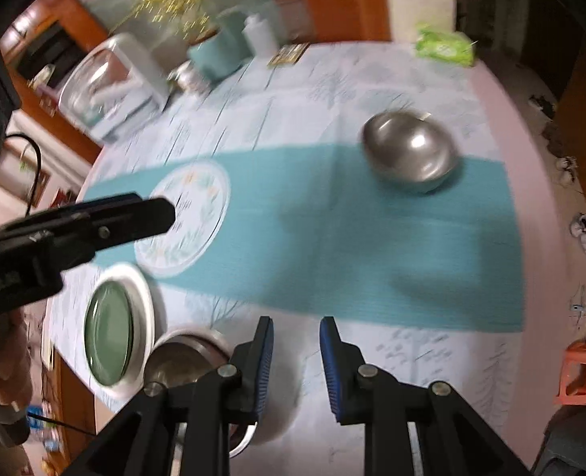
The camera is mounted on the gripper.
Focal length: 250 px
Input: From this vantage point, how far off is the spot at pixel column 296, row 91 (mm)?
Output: 406 millimeters
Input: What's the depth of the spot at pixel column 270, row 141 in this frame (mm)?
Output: 364 millimeters
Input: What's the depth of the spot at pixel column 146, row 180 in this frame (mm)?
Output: 434 millimeters
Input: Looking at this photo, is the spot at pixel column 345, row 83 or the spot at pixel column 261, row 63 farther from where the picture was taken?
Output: the spot at pixel column 261, row 63
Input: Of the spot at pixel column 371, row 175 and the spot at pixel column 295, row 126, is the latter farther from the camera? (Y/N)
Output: Y
